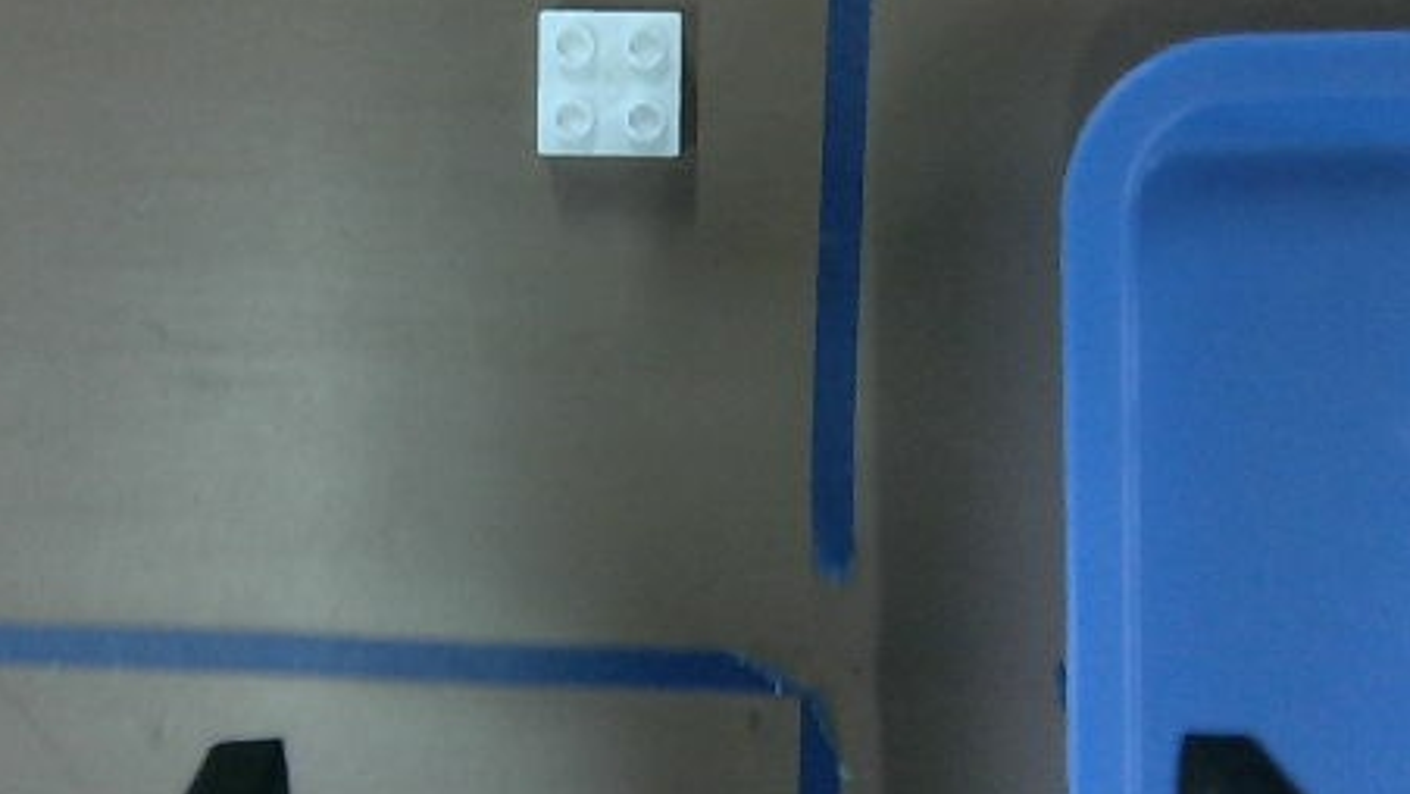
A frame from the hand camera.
From the image, the width of the white block is estimated at 32mm.
